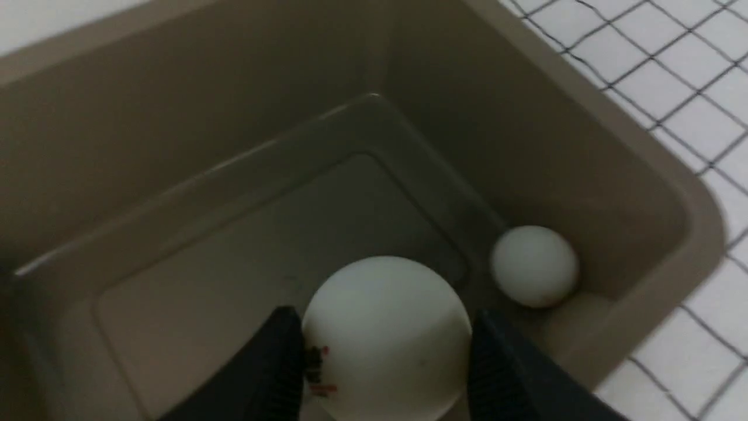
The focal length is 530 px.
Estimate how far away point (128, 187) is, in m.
0.27
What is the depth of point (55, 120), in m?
0.22
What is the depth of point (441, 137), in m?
0.29
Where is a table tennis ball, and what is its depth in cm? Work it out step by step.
Location: (533, 258)
Edge pixels: (503, 235), (565, 296)
Span in pixels = sqrt((565 - 503)^2 + (296 - 235)^2) = 87 px
Real span ≈ 4.1 cm
Depth = focal length * real span / span in pixels = 530 * 4.1 / 87 = 25.0 cm
